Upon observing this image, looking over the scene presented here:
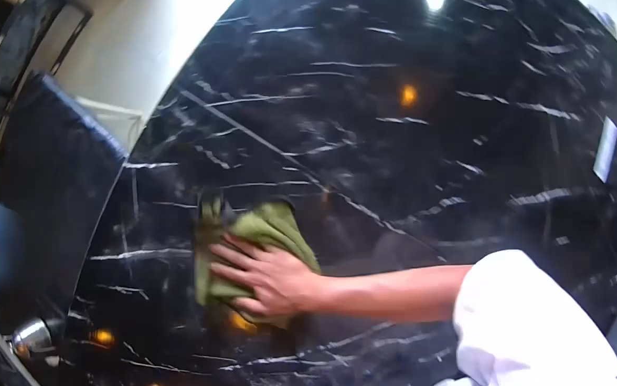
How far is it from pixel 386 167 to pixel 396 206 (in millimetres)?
68

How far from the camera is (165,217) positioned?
22.24 inches

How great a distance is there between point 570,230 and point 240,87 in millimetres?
703

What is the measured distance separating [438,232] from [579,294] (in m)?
0.391

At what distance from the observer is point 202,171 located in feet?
1.826

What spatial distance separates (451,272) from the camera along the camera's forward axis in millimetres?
445

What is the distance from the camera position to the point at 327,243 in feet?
1.749

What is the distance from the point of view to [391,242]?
0.524 m

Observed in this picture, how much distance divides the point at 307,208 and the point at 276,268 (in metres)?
0.112

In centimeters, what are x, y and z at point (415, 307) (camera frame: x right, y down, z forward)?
(15.5, 16.8, 43.5)

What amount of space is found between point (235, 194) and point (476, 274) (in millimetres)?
393

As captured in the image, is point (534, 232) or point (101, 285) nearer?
point (534, 232)

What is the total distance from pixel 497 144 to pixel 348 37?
33.4cm

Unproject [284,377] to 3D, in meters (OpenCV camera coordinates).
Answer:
(-0.050, 0.346, 0.537)

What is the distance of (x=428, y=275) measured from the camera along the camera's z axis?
1.456 ft

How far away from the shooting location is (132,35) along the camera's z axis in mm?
1469

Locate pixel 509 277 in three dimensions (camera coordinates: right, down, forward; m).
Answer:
(0.198, 0.083, 0.268)

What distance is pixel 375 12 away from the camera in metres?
0.536

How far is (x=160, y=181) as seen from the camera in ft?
1.849
